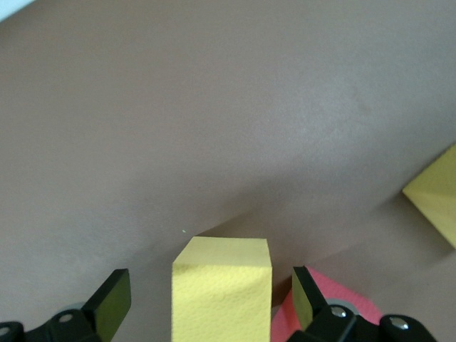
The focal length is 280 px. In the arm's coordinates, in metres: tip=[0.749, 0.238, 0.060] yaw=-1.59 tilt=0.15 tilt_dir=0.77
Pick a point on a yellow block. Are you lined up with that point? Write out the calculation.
Yellow block: pixel (222, 288)
Going straight down, the gripper lands at: (212, 270)
Gap right in the image ≈ 0.006 m
Gap up in the image ≈ -0.011 m
Image right, in the arm's axes = (cos(yaw), sin(yaw)) = (cos(-1.59), sin(-1.59)) = (-0.019, -1.000)
Image up, in the arm's axes = (-sin(yaw), cos(yaw)) = (1.000, -0.019)
Move = gap right · image right + gap up · image up = 0.006 · (-0.019, -1.000) + (-0.011) · (1.000, -0.019) = (-0.011, -0.006) m
Goal = tip + move = (0.749, 0.238) + (-0.011, -0.006) = (0.738, 0.232) m
Length of the move = √((-0.011)² + (-0.006)²) = 0.013 m
Lined up (within 0.02 m)? 0.013 < 0.02, so yes
